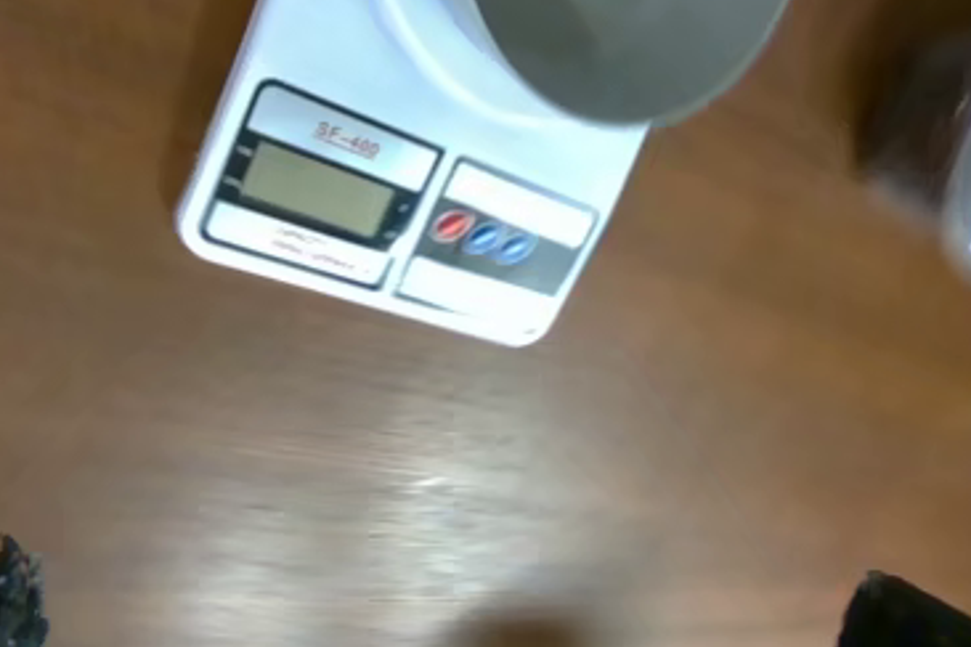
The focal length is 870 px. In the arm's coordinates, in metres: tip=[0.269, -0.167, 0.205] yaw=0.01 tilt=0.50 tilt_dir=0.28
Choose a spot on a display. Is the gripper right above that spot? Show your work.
Display: pixel (303, 186)
Going straight down, the gripper lands at: (137, 217)
Gap right in the picture ≈ 0.050 m
Gap up in the picture ≈ 0.009 m
Picture right, in the arm's axes = (cos(yaw), sin(yaw)) = (cos(0.01), sin(0.01)) = (1.000, 0.010)
Picture up, in the arm's axes = (-sin(yaw), cos(yaw)) = (-0.010, 1.000)
Move = gap right * picture right + gap up * picture up = 0.050 * (1.000, 0.010) + 0.009 * (-0.010, 1.000) = (0.050, 0.009) m
Target = tip + move = (0.269, -0.167) + (0.050, 0.009) = (0.319, -0.158) m
Length of the move = sqrt(0.050^2 + 0.009^2) = 0.051 m
Lined up (within 0.02 m)? 0.051 >= 0.02, so no
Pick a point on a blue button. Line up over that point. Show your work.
Blue button: pixel (486, 237)
Going straight down, the gripper lands at: (137, 217)
Gap right in the picture ≈ 0.119 m
Gap up in the picture ≈ -0.014 m
Picture right, in the arm's axes = (cos(yaw), sin(yaw)) = (cos(0.01), sin(0.01)) = (1.000, 0.010)
Picture up, in the arm's axes = (-sin(yaw), cos(yaw)) = (-0.010, 1.000)
Move = gap right * picture right + gap up * picture up = 0.119 * (1.000, 0.010) + (-0.014) * (-0.010, 1.000) = (0.119, -0.013) m
Target = tip + move = (0.269, -0.167) + (0.119, -0.013) = (0.388, -0.180) m
Length of the move = sqrt(0.119^2 + (-0.013)^2) = 0.120 m
Lined up already (within 0.02 m)? 0.120 >= 0.02, so no
